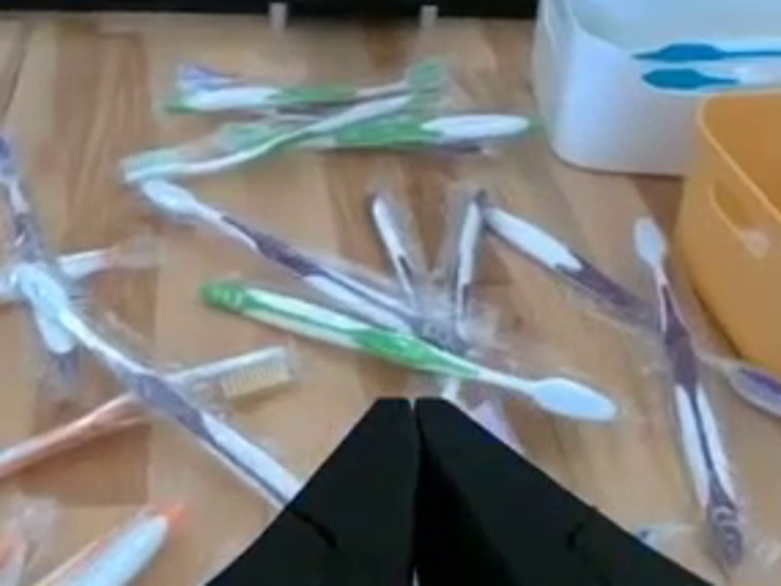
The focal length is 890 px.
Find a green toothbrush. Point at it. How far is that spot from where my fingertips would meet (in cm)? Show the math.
Where the fingertips would meet: pixel (414, 434), depth: about 10.9 cm
Green toothbrush: pixel (313, 321), depth: about 38.8 cm
Ahead = object depth - fingertip depth = 38.8 - 10.9 = 27.9 cm
Right of the fingertips: about -1.7 cm
Down from the fingertips: about -0.2 cm
Straight-line distance = sqrt(ahead^2 + right^2 + down^2) = sqrt(27.9^2 + (-1.7)^2 + (-0.2)^2) = 28.0 cm
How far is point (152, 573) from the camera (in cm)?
30.4
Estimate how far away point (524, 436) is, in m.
0.36
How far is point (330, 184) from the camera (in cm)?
47.9
